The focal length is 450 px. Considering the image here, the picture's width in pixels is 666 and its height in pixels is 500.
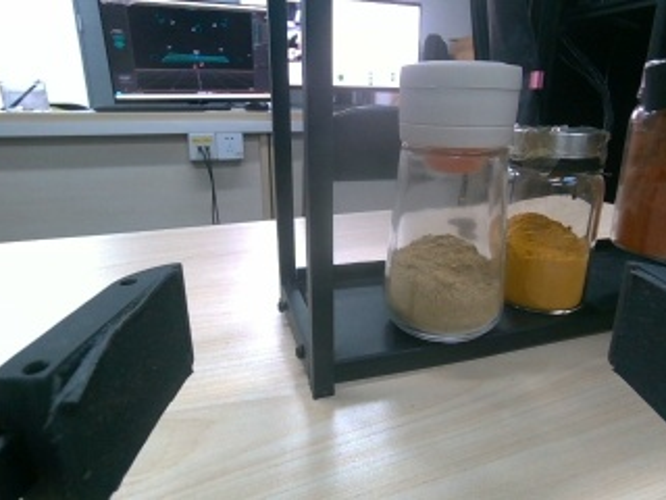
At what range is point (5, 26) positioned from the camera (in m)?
3.270

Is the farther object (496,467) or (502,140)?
(502,140)

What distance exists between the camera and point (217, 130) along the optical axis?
60.95 inches

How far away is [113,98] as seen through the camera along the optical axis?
72.88 inches

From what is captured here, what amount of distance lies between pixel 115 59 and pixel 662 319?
1966 millimetres

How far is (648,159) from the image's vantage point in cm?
28.2

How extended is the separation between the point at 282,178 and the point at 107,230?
4.628 feet

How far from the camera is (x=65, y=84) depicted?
3.190 m

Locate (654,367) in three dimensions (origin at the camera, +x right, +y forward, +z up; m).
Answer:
(0.061, 0.082, -0.022)

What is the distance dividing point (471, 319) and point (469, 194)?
0.233 feet

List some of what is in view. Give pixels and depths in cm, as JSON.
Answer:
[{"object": "yellow jar", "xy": [548, 238], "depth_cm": 29.9}, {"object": "white-capped jar", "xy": [450, 209], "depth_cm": 24.5}]

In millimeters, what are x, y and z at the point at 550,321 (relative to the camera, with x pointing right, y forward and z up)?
(141, 285, -46)

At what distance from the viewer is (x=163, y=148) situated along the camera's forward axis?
59.79 inches

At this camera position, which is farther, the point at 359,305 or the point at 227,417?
the point at 359,305

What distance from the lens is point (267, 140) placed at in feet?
5.305

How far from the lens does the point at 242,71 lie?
6.073ft

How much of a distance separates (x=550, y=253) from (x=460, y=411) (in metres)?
0.138

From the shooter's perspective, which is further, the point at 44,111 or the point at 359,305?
the point at 44,111
